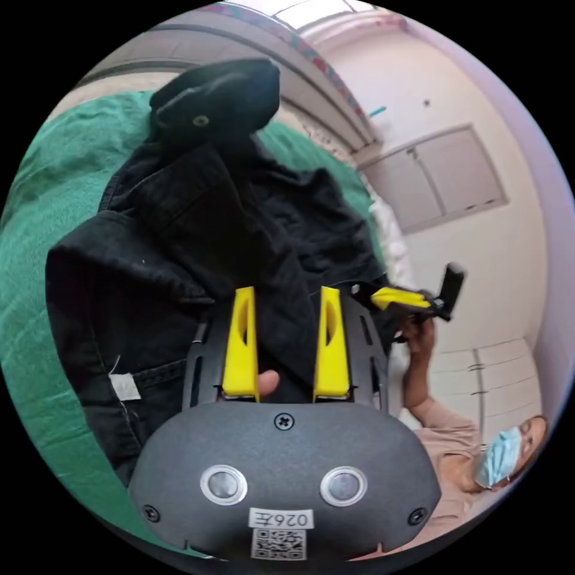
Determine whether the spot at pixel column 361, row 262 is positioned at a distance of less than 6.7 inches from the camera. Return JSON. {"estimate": false}
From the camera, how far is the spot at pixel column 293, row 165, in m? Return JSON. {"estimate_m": 0.355}
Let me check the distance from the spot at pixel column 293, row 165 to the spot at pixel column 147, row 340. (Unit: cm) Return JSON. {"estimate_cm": 46.0}
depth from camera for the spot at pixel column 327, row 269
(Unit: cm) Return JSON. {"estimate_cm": 32.9}
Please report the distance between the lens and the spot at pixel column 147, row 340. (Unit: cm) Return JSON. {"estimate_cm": 11.5}
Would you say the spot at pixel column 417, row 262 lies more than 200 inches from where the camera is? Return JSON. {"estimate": false}
